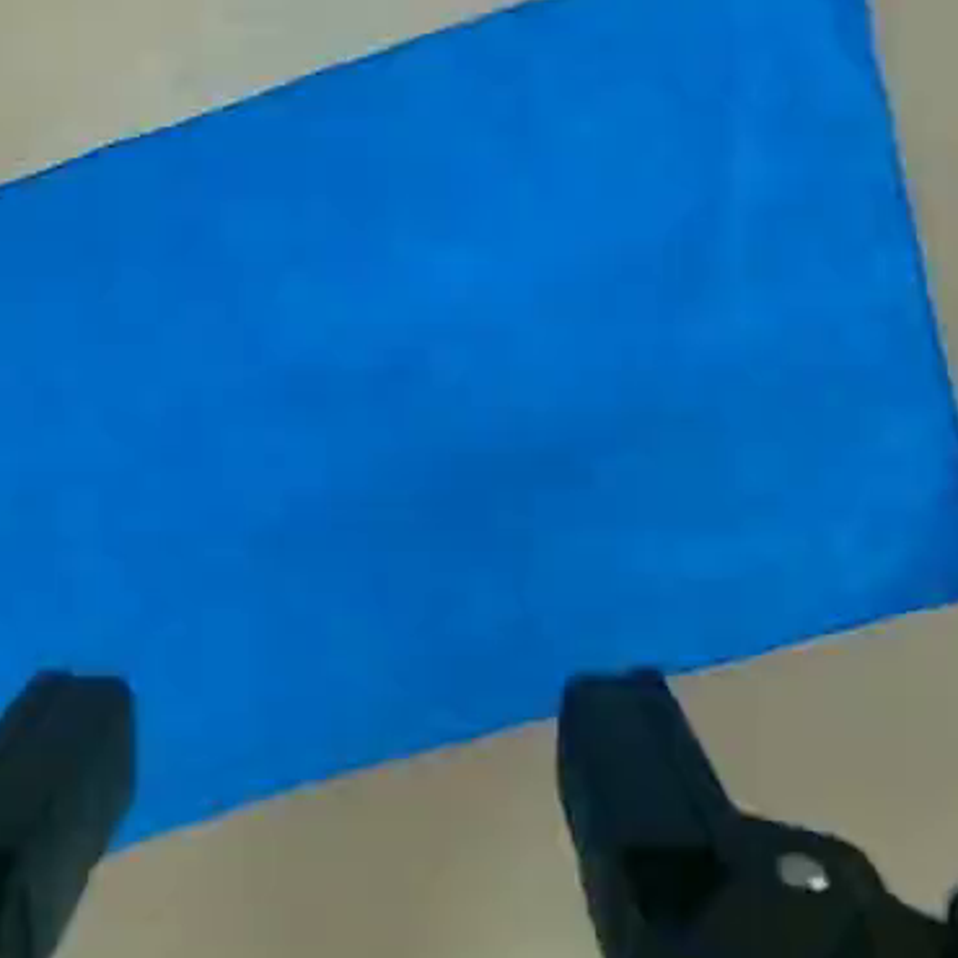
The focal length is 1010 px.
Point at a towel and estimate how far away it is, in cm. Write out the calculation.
Location: (309, 368)
Opposite edges: (158, 133), (343, 772)
Size in pixels = √((343 − 158)² + (772 − 133)²) = 665 px
True size ≈ 33.8 cm
Distance from the camera = focal length × true size / size in pixels = 1010 × 33.8 / 665 = 51.3 cm
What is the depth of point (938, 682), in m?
0.523
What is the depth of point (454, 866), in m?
0.541
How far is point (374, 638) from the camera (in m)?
0.513
